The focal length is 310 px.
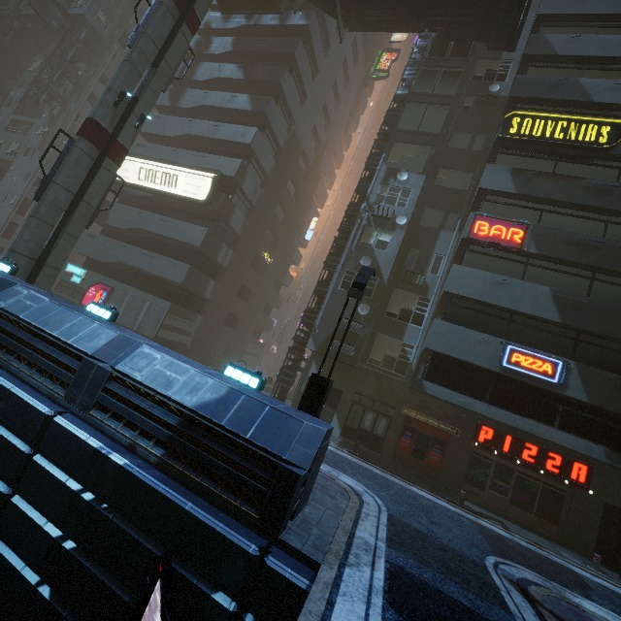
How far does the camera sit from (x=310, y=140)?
105ft

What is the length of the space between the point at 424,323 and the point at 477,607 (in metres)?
12.9

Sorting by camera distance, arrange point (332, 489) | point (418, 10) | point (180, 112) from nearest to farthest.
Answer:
point (332, 489), point (418, 10), point (180, 112)

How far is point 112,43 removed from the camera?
37.5 metres

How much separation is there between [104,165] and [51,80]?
3177cm

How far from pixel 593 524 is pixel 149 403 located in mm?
19214

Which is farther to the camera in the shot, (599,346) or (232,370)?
(599,346)

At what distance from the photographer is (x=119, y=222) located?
990 inches

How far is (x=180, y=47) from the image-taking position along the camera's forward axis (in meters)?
17.5

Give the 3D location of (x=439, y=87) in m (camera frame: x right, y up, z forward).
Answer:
(8.51, 14.75, 20.56)

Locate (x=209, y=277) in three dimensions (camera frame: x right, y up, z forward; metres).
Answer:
(-8.23, 2.72, 25.20)

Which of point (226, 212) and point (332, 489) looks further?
point (226, 212)

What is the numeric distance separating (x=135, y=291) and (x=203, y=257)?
5454mm

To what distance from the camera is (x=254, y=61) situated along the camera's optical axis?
90.8 ft

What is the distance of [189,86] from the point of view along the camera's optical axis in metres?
28.7

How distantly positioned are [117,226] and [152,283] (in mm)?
5730

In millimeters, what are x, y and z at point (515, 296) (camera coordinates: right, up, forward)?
(9563, 656, 14469)

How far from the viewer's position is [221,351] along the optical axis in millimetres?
30531

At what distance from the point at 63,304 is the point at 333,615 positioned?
1118cm

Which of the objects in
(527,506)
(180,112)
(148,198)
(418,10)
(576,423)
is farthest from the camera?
(180,112)

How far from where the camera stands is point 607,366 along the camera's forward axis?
518 inches

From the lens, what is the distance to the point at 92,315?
10266 mm
